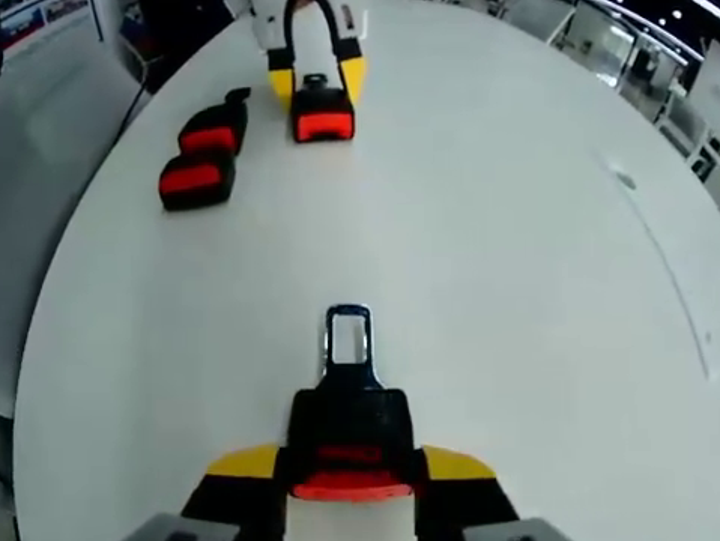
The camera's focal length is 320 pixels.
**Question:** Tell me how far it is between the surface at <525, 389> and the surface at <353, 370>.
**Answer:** About 9.2 cm.

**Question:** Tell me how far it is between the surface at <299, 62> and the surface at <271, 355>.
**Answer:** About 41.2 cm.

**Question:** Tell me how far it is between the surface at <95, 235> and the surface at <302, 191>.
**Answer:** About 17.0 cm.

